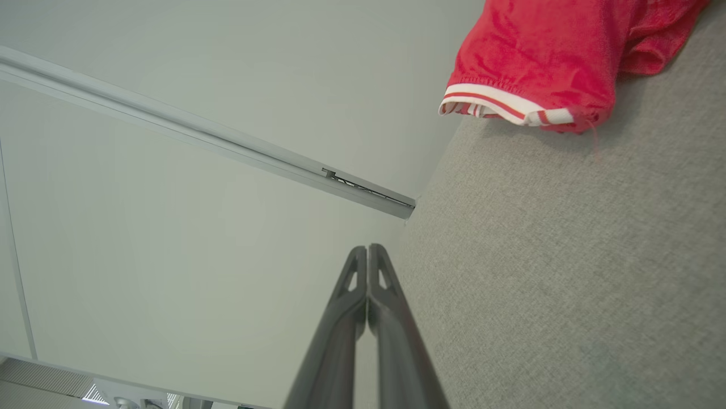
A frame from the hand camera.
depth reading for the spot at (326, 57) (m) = 0.593
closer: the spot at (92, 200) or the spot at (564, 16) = spot at (564, 16)
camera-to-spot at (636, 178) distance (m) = 0.135
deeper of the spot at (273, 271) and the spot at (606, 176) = spot at (273, 271)
